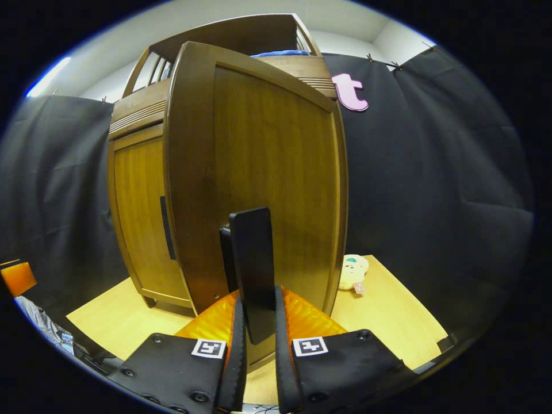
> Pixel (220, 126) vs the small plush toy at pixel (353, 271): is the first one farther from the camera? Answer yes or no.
No
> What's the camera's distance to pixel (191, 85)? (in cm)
It's roughly 11.0 cm from the lens.
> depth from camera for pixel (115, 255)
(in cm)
The depth is 78.7 cm.
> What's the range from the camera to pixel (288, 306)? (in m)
Its depth is about 0.111 m.
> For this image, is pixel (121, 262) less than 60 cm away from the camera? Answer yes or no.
No
